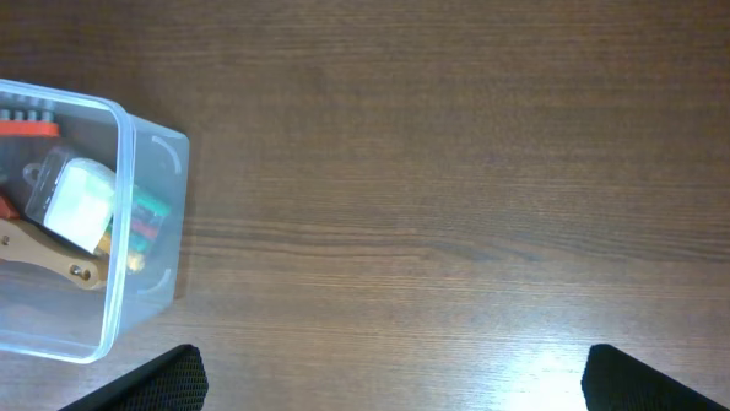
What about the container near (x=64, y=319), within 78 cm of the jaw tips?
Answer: Yes
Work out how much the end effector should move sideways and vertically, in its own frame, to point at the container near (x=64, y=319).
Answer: Left: 31.6 cm and down: 17.5 cm
